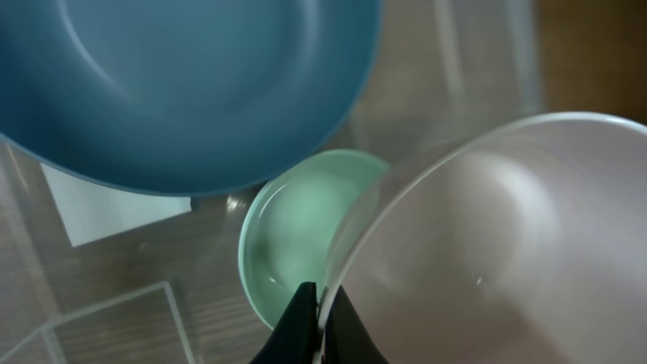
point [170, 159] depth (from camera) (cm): 17.5
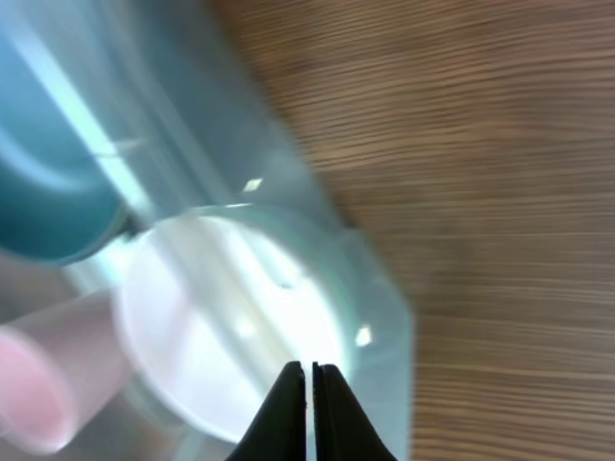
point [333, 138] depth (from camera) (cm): 21.5
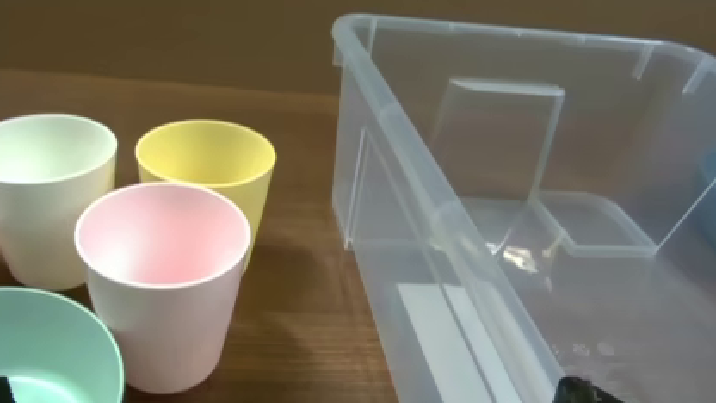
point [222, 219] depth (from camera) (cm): 26.7
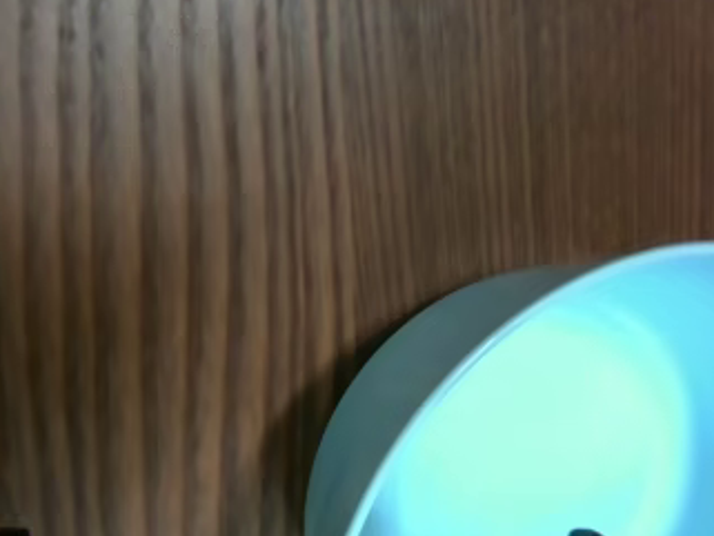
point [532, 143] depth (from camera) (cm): 15.4
